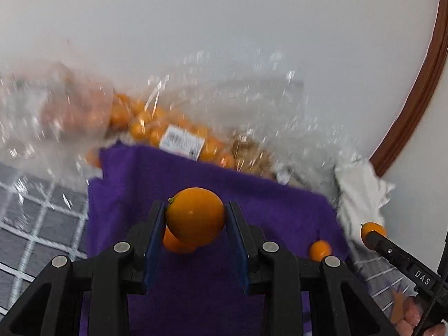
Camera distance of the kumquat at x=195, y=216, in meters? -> 0.108 m
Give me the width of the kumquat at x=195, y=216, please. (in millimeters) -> 34 mm
